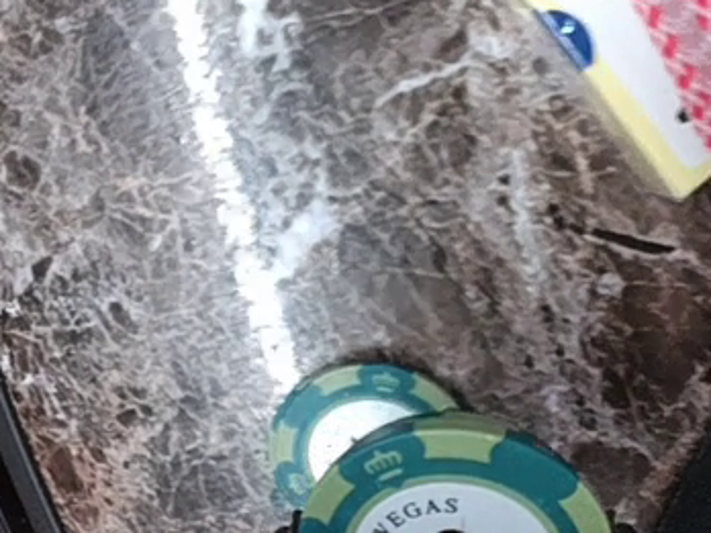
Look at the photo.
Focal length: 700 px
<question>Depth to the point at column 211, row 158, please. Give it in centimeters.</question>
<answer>13.7</answer>
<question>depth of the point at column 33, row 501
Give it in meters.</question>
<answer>0.158</answer>
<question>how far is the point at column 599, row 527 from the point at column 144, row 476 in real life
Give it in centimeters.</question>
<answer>10.9</answer>
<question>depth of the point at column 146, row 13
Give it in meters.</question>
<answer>0.134</answer>
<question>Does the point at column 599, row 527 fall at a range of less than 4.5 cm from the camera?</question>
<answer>No.</answer>
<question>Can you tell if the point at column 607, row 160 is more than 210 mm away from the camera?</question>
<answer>No.</answer>
